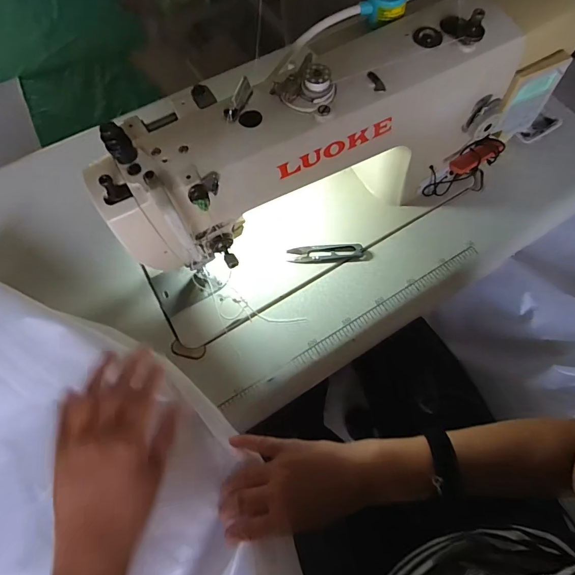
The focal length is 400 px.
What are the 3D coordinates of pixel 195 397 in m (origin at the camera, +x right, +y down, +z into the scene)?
(-0.102, 0.123, 0.476)

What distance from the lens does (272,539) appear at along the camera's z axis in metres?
0.39

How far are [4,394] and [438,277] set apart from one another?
0.52 meters

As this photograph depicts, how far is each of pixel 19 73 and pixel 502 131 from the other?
2136mm

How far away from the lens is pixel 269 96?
355 millimetres

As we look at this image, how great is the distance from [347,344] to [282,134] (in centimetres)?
27.0

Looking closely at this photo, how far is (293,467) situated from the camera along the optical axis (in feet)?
1.32

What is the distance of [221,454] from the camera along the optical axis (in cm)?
46.1

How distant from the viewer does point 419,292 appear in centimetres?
50.7

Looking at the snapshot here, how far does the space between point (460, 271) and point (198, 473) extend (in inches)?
15.87

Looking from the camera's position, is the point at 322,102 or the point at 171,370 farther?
the point at 171,370

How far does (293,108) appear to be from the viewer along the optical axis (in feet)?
1.14

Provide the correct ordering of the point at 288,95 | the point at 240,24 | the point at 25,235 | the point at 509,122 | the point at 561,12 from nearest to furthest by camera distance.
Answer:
the point at 288,95 < the point at 561,12 < the point at 509,122 < the point at 25,235 < the point at 240,24

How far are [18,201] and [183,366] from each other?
0.37m

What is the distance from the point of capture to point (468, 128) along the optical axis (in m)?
0.44

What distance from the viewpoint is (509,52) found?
1.268 ft

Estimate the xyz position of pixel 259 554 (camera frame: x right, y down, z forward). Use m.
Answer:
(-0.023, 0.244, 0.393)

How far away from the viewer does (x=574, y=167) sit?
0.53 metres

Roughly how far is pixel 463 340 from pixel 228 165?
0.58m

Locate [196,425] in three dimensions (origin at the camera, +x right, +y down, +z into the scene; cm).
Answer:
(-9.9, 15.2, 46.8)

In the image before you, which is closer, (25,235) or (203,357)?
(203,357)

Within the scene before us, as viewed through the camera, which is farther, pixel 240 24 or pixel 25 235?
pixel 240 24

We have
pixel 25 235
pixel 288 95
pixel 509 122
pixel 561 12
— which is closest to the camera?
pixel 288 95
